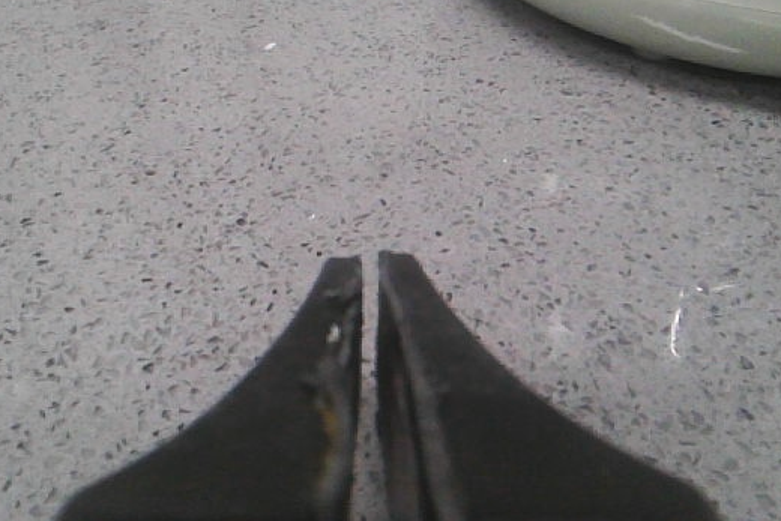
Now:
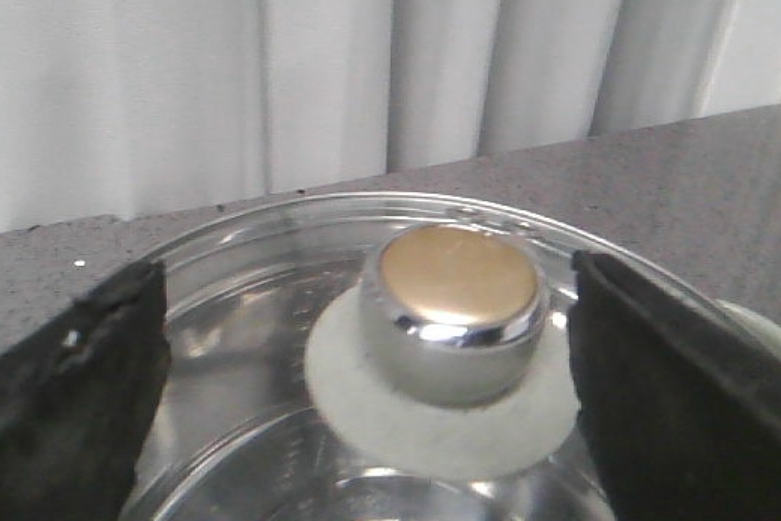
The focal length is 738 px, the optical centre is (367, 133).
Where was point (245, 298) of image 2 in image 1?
out of view
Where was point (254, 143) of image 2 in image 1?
out of view
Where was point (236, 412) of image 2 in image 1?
out of view
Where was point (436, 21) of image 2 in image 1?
out of view
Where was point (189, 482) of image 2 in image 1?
out of view
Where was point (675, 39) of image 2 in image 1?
out of view
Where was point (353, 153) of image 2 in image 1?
out of view
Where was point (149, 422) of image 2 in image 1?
on the gripper
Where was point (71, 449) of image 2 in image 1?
on the gripper
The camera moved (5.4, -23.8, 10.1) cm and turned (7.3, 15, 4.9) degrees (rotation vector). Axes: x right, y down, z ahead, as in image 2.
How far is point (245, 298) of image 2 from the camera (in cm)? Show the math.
Same point in image 1: out of view, so can't triangulate
Depth by eye ≈ 27.9 cm
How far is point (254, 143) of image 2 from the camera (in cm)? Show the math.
Same point in image 1: out of view, so can't triangulate
Depth by eye ≈ 53.5 cm
